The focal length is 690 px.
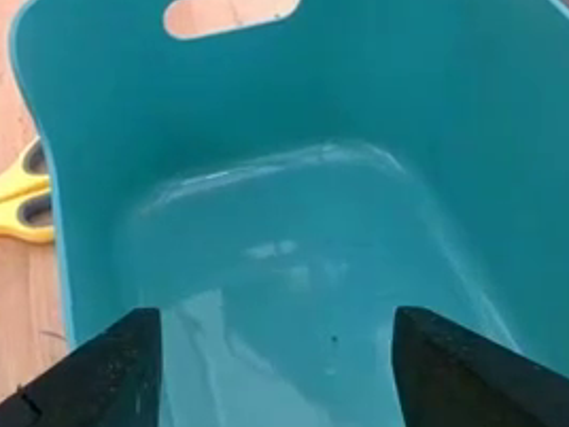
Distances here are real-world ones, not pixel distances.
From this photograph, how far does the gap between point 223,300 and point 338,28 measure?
13.3 centimetres

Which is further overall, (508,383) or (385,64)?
(385,64)

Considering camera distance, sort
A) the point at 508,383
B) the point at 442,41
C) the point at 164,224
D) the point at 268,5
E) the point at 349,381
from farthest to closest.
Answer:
1. the point at 268,5
2. the point at 164,224
3. the point at 442,41
4. the point at 349,381
5. the point at 508,383

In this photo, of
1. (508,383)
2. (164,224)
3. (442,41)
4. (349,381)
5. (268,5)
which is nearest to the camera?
(508,383)

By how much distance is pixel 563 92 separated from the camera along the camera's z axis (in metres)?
0.243

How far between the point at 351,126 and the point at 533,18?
117 mm

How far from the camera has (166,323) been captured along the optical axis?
296mm

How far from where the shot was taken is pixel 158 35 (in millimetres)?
292

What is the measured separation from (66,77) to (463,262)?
18.9 cm

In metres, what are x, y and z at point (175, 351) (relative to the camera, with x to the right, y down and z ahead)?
(-0.047, 0.059, 0.288)

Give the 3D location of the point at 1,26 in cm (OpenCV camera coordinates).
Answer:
(-19.5, -12.8, 45.1)

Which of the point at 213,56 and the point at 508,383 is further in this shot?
the point at 213,56

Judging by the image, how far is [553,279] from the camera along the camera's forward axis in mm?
269

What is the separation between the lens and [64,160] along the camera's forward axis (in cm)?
26.7

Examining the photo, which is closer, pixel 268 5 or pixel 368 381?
pixel 368 381

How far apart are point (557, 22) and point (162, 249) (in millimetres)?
188

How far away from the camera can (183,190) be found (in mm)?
343

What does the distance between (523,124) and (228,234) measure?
0.138 m

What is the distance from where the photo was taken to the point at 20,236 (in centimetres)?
32.7

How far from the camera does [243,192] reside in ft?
1.128

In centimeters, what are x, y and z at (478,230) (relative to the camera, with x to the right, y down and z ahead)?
(8.3, 0.7, 30.9)

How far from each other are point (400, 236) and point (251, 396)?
0.341 feet

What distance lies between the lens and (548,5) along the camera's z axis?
0.241 meters
